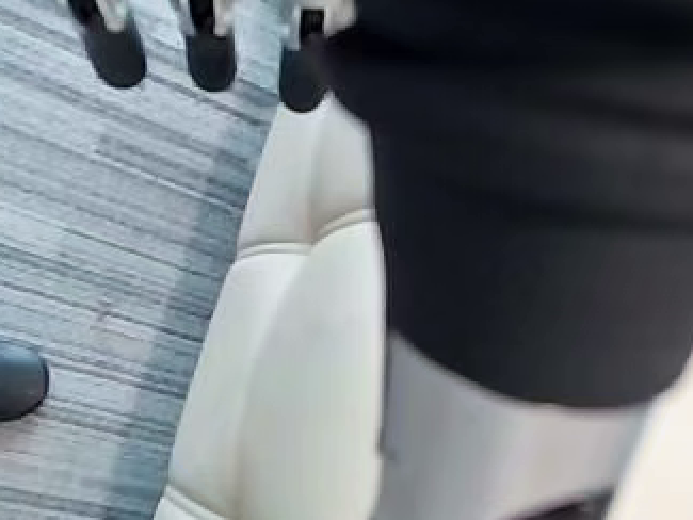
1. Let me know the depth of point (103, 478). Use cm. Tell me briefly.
56.3 centimeters, roughly.
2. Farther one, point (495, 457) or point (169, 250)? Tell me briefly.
The more distant is point (169, 250).
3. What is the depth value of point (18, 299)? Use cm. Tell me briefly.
The depth is 54.4 centimeters.
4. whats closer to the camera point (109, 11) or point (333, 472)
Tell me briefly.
Point (109, 11), I think.
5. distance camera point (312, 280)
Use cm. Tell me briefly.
Depth: 37.5 centimeters.
